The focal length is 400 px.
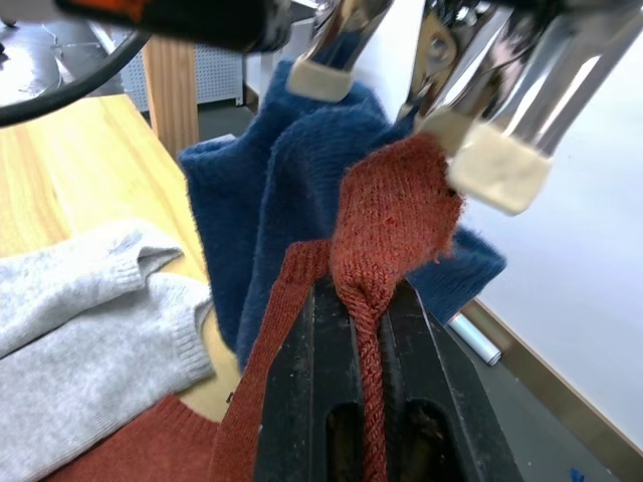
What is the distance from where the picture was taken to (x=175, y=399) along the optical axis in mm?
215

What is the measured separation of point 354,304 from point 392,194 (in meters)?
0.023

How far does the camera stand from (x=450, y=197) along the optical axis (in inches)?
3.02

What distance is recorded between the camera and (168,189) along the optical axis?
1.189ft

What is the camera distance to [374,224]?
0.249 feet

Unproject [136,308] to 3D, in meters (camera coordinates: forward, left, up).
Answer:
(0.252, 0.120, -0.046)

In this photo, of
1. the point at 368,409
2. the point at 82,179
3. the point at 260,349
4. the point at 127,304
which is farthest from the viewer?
the point at 82,179

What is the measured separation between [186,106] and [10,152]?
6.59 inches

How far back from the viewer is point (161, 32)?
0.191ft

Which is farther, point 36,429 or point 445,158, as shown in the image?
point 36,429

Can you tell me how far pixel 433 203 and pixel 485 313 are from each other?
1.061 meters

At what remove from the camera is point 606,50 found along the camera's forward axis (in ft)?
0.220

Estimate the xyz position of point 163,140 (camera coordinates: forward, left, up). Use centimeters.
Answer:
(42.1, 17.1, 10.4)

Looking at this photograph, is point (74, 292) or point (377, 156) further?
point (74, 292)

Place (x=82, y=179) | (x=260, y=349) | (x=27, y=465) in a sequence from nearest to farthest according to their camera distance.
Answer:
(x=260, y=349), (x=27, y=465), (x=82, y=179)

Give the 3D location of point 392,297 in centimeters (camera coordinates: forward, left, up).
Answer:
(7.3, -1.3, -1.1)

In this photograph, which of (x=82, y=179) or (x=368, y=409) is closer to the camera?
(x=368, y=409)

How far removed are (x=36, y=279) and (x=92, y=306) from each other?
4.9cm

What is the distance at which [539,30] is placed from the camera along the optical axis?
69 mm

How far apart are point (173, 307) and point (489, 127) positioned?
23.6 cm

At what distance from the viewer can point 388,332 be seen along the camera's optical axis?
67 millimetres

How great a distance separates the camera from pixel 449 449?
54 millimetres
